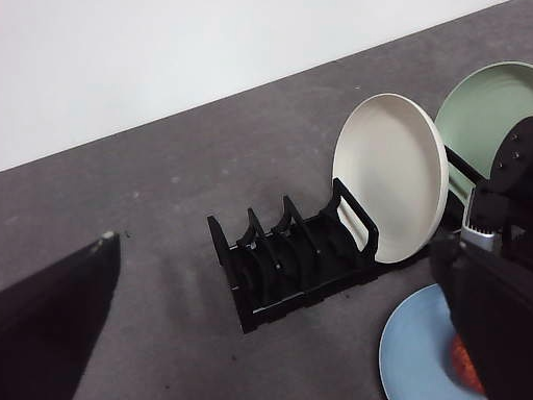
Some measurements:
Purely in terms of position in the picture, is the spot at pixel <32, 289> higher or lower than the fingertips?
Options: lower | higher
lower
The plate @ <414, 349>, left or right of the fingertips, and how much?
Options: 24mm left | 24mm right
24mm right
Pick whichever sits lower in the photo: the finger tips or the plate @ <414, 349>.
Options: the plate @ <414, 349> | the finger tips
the plate @ <414, 349>
